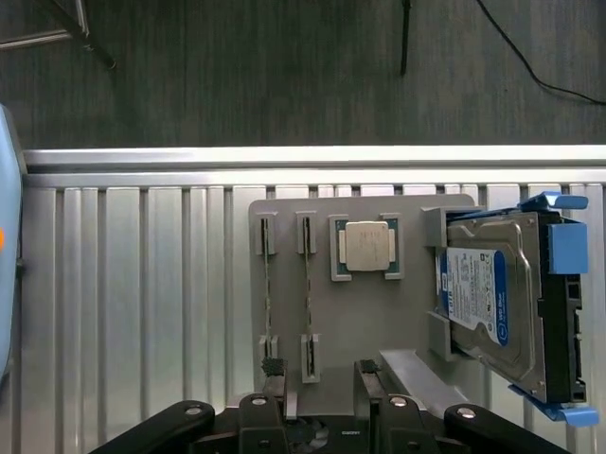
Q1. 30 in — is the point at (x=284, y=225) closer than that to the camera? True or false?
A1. true

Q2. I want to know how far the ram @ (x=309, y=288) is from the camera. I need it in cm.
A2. around 33.6 cm

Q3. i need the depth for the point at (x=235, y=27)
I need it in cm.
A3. around 120.7 cm

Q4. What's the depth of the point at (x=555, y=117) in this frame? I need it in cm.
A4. around 122.2 cm

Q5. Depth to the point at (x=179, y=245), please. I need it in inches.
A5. around 13.7 in

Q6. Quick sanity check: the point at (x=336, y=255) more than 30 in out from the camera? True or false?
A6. false

